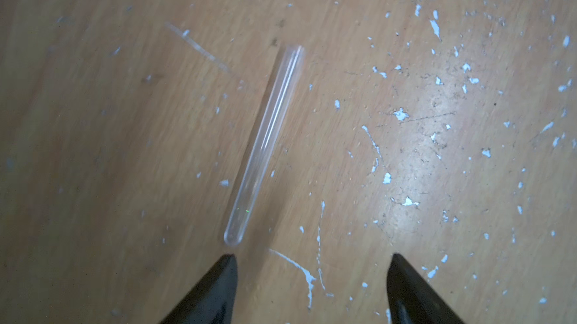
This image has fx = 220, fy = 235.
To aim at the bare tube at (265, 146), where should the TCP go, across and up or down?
The move is 3.4 centimetres left and 0.5 centimetres up.

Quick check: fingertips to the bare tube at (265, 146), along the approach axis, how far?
9.2 centimetres forward.

